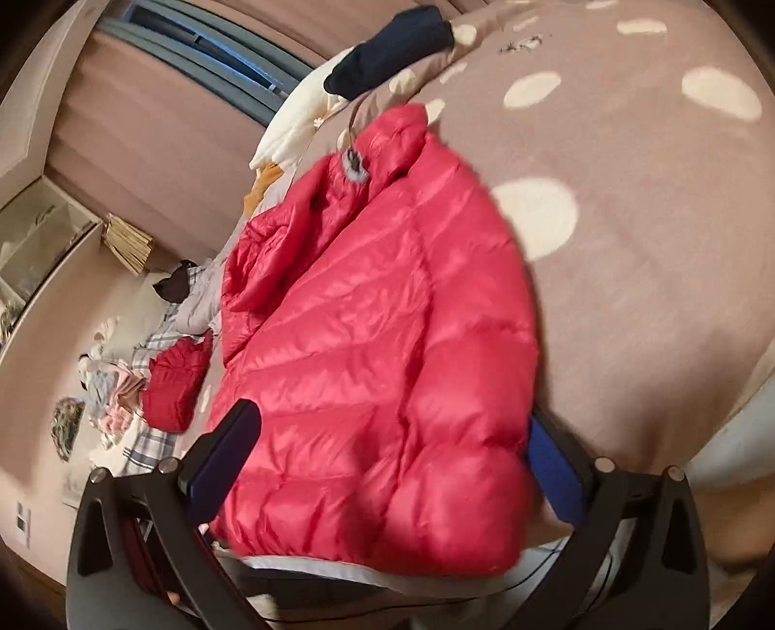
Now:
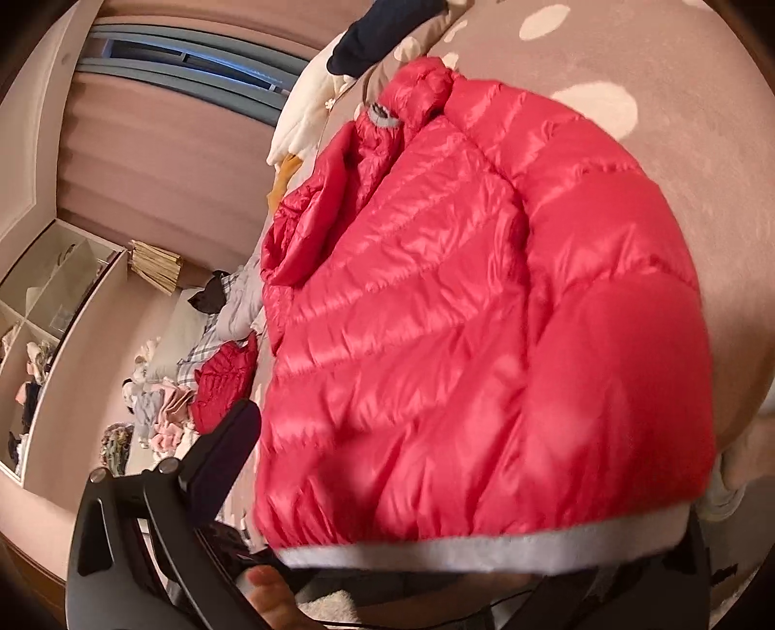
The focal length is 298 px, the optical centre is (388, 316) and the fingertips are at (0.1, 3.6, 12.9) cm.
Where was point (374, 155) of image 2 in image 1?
[338, 206]
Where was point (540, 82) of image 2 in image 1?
[500, 166]
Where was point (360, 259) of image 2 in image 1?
[305, 319]
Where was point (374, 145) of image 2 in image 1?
[340, 196]
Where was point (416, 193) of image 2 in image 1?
[360, 264]
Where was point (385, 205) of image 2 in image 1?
[334, 266]
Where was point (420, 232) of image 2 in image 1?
[357, 308]
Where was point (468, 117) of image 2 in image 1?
[422, 193]
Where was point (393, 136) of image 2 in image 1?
[358, 192]
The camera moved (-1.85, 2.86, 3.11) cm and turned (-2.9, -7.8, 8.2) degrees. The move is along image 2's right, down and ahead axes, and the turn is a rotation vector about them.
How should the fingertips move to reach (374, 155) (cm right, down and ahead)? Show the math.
In image 1: (338, 206)
Lens distortion: too large to triangulate
Estimated depth ≈ 24.9 cm
Right of the camera ≈ -1.4 cm
Down from the camera ≈ -15.1 cm
From the fingertips = (right, down, depth) − fingertips = (-1.4, -15.1, 24.9) − (0.1, 3.6, 12.9) = (-1.5, -18.7, 12.0) cm
Would closing now pinch that exact spot? no
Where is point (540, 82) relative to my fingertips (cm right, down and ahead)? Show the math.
In image 1: (500, 166)
Lens distortion: too large to triangulate
Estimated depth ≈ 13.9 cm
Right of the camera ≈ 10.7 cm
Down from the camera ≈ -16.5 cm
From the fingertips = (right, down, depth) − fingertips = (10.7, -16.5, 13.9) − (0.1, 3.6, 12.9) = (10.6, -20.1, 1.0) cm
Would closing now pinch that exact spot? no
